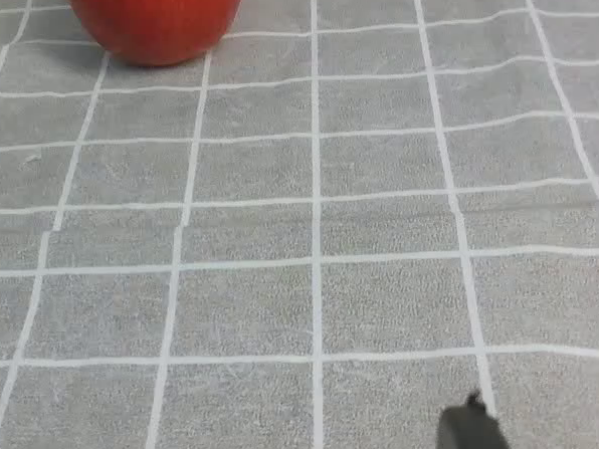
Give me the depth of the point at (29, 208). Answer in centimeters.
33.9 centimeters

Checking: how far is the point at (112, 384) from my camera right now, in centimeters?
27.4 centimeters

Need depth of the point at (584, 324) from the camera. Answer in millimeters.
284 millimeters

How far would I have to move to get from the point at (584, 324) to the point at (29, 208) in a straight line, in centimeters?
19.9 centimeters

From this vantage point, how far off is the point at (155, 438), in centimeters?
25.9 centimeters

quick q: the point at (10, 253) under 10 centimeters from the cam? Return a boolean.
False

